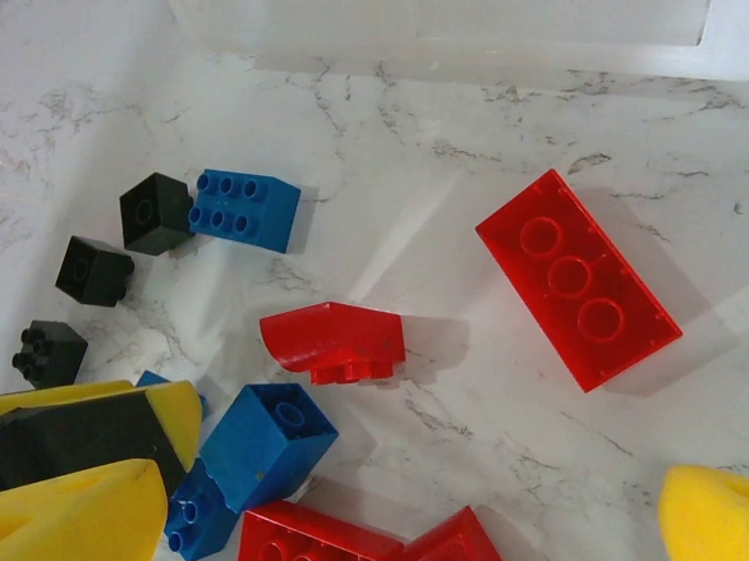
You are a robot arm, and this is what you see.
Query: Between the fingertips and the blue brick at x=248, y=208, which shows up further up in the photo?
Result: The blue brick at x=248, y=208.
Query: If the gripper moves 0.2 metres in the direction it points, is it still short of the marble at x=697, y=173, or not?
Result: Nope.
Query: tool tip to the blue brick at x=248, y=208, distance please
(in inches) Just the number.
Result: 6.7
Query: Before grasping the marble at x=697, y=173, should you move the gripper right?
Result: Yep.
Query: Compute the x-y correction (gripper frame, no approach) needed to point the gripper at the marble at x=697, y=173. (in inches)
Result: 3.6 to the right, 1.6 up
